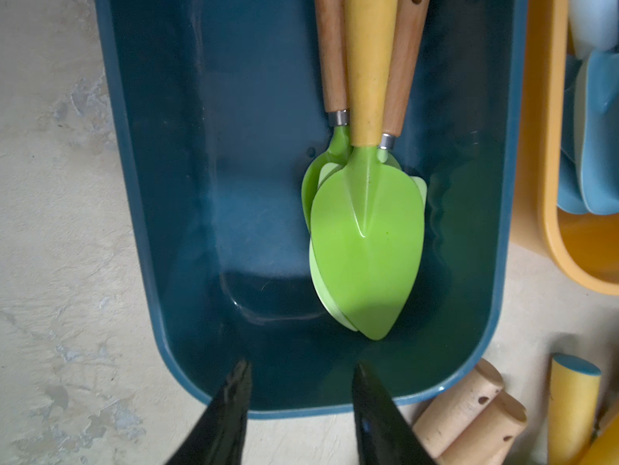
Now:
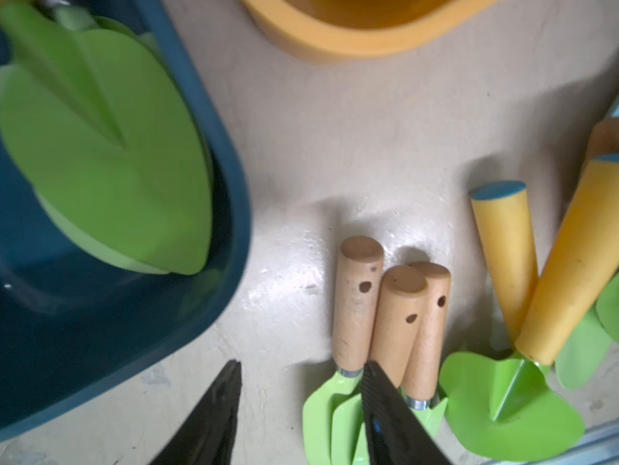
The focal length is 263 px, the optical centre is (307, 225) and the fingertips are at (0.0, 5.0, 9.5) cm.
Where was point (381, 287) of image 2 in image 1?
[490, 405]
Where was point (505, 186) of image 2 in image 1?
[584, 365]
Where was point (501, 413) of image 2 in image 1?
out of view
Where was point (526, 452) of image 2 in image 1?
out of view
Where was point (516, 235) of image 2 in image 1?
[584, 404]
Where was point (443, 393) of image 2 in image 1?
out of view
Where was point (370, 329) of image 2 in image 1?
[463, 430]
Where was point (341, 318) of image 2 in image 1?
[447, 414]
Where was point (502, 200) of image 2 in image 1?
[582, 374]
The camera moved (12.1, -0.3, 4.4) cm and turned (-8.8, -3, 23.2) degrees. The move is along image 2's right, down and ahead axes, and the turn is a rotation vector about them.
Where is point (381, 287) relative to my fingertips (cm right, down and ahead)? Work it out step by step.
In image 1: (490, 405)
Lens distortion: small
With the camera's turn undone = (490, 405) rotated by (8.8, 3, -23.2) degrees = (546, 274)
Disparity in x = 546 - 381 = 165 px
Pixels from centre = 546 - 307 = 239 px
Depth = (focal length * move right - pixels from centre * move ahead) / disparity = (263 * 12.1 - 239 * 4.4) / 165 = (3182.3 - 1051.6) / 165 = 2130.7 / 165 = 12.9 cm
Right of the camera = (x - centre x) * depth / focal length = (381 - 307) * 12.9 / 263 = 3.6 cm
Down from the camera = (y - centre y) * depth / focal length = (287 - 225) * 12.9 / 263 = 3.0 cm
From the fingertips = (right, down, depth) - fingertips = (3.6, 3.0, 12.9) - (0.0, 5.0, 9.5) = (3.6, -2.0, 3.4) cm
Between the fingers? no
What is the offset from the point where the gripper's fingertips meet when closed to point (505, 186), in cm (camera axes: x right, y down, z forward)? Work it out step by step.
In image 1: (584, 365)
Lens distortion: small
With the camera's turn undone = (584, 365) rotated by (8.8, 3, -23.2) degrees = (630, 202)
Disparity in x = 630 - 505 = 125 px
Pixels from centre = 630 - 307 = 323 px
Depth = (focal length * move right - pixels from centre * move ahead) / disparity = (263 * 12.1 - 323 * 4.4) / 125 = (3182.3 - 1421.2) / 125 = 1761.1 / 125 = 14.1 cm
Right of the camera ~ 10.7 cm
Down from the camera ~ -1.9 cm
From the fingertips = (right, down, depth) - fingertips = (10.7, -1.9, 14.1) - (0.0, 5.0, 9.5) = (10.7, -6.9, 4.6) cm
Between the fingers? no
